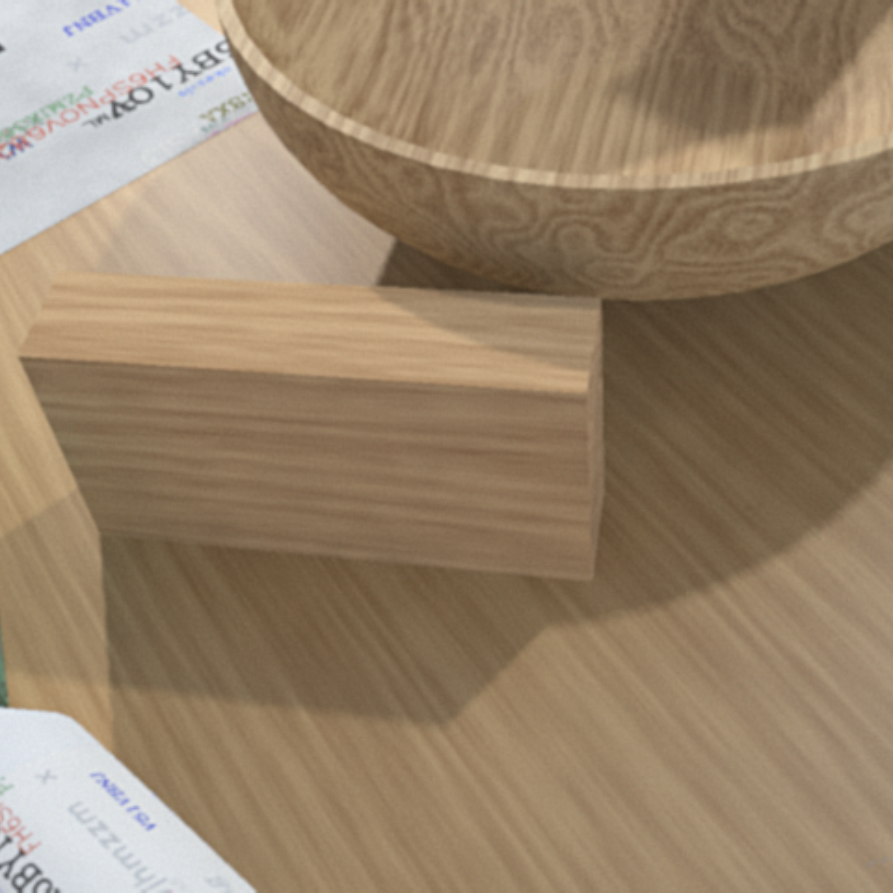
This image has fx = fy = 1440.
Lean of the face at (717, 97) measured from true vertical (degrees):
90°
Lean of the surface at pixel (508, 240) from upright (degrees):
13°
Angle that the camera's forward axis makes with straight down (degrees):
40°
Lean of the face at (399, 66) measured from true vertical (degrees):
52°
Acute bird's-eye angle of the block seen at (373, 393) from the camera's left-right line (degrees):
10°
